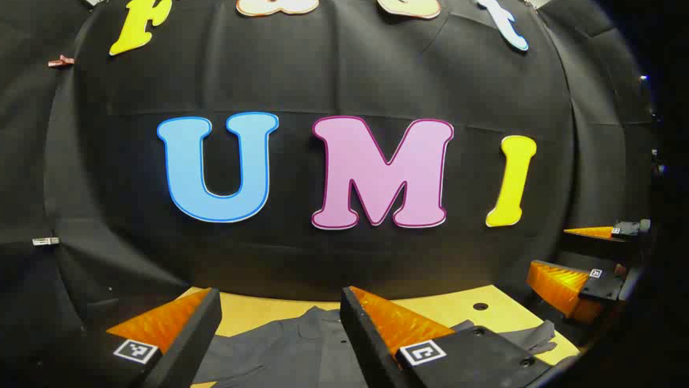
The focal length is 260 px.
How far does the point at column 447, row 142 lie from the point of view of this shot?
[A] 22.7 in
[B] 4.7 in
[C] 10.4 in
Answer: A
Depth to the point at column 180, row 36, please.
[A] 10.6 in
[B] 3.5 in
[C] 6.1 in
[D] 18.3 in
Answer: D
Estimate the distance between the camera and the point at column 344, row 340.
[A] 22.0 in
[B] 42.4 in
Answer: A
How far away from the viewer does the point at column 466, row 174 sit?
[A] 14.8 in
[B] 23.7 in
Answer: B
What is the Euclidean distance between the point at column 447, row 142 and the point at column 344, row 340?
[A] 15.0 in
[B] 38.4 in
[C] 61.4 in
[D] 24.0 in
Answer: D
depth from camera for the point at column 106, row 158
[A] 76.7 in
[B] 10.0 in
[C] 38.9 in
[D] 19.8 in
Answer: D
